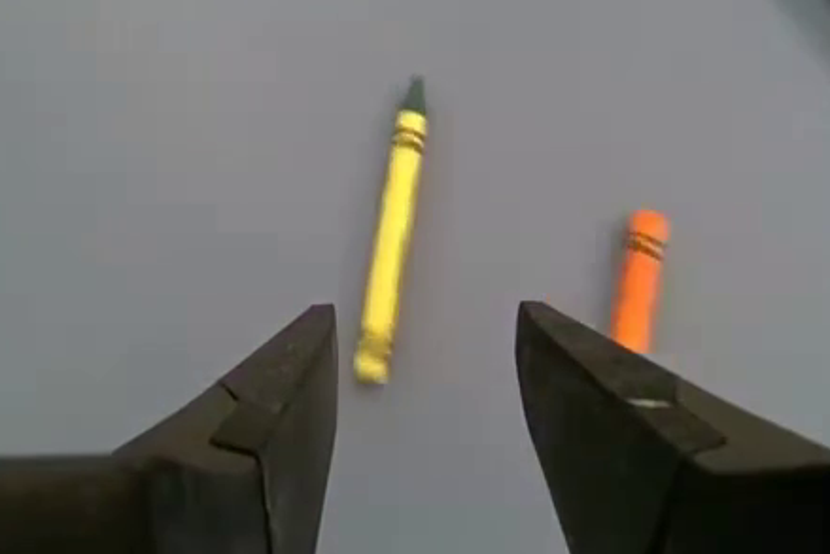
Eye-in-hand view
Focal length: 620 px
Question: Quick one: depth of the lone yellow crayon at (392, 229) in cm? Round it. Format: JSON
Answer: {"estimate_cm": 17}

Question: from the fingertips, is the orange crayon at (634, 280) under 22 cm away
Format: JSON
Answer: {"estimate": true}

